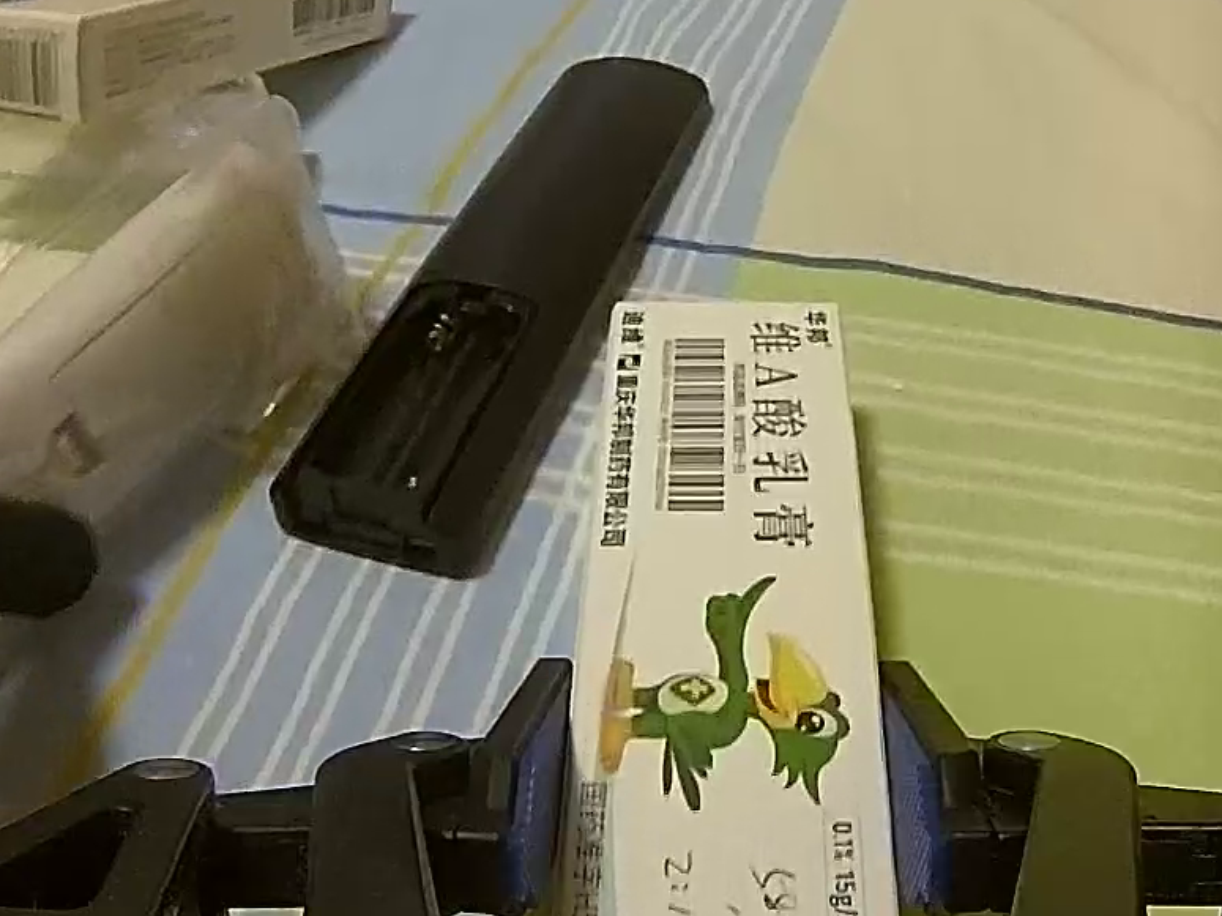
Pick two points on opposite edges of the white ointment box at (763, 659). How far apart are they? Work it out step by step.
True size ≈ 3.5 cm
Endpoints: (574, 656), (880, 662)
Size in pixels = √((880 − 574)² + (662 − 656)²) = 306 px
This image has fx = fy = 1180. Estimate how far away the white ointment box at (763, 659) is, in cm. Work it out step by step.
Distance from the camera = focal length × true size ÷ size in pixels = 1180 × 3.5 ÷ 306 = 13.5 cm
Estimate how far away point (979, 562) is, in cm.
19.0
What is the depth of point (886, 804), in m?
0.117
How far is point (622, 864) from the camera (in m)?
0.113
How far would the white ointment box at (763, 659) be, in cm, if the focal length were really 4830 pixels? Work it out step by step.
Distance from the camera = focal length × true size ÷ size in pixels = 4830 × 3.5 ÷ 306 = 55.2 cm
